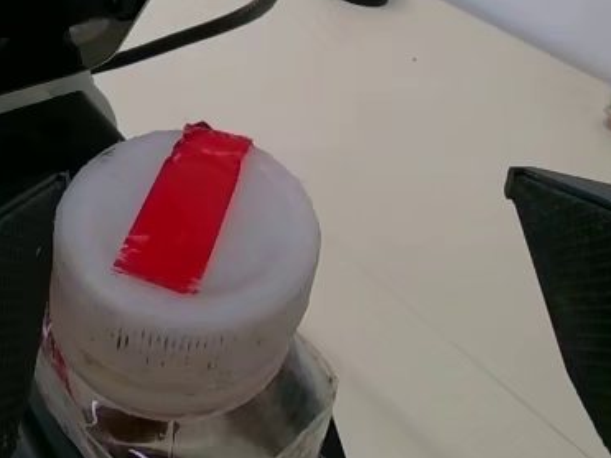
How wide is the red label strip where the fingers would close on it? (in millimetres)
roughly 12 mm

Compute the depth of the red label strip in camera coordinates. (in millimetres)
roughly 96 mm

